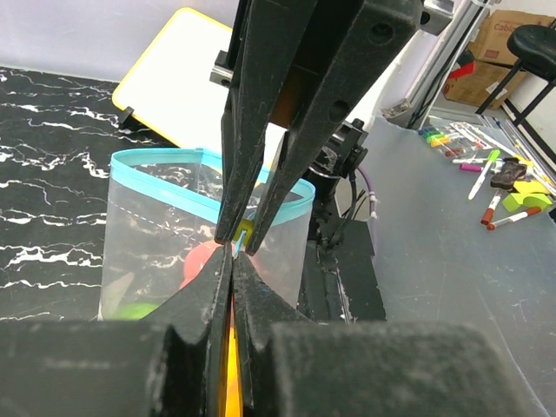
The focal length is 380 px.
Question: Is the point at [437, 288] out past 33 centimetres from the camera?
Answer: yes

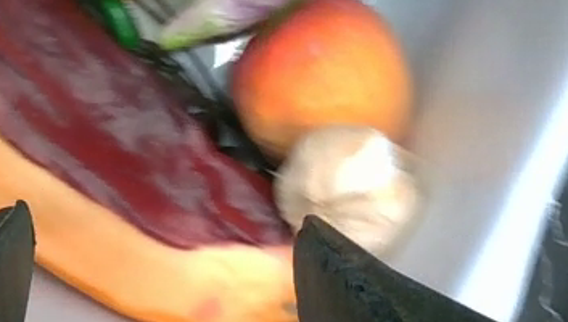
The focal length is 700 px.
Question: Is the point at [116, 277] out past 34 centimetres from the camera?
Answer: no

